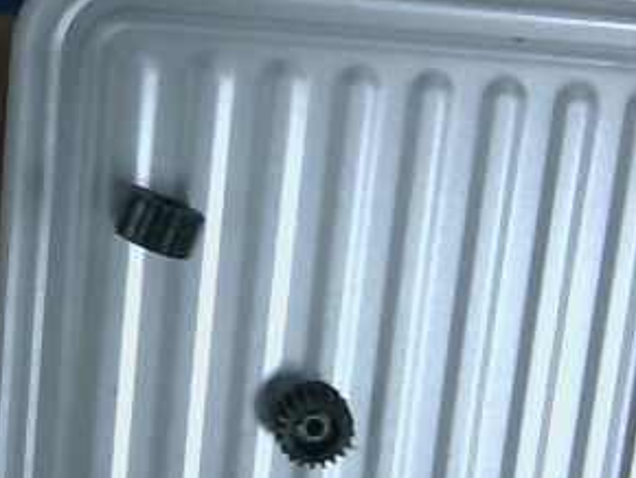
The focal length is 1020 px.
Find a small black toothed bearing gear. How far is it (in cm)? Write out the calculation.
Pixel: (314, 424)
Edges: (294, 386), (331, 460)
Span in pixels = sqrt((331 - 294)^2 + (460 - 386)^2) = 83 px
Physical span ≈ 2.3 cm
Distance = focal length * physical span / span in pixels = 1020 * 2.3 / 83 = 28.3 cm
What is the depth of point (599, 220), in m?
0.269
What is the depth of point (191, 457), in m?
0.268
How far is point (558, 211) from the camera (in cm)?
26.8
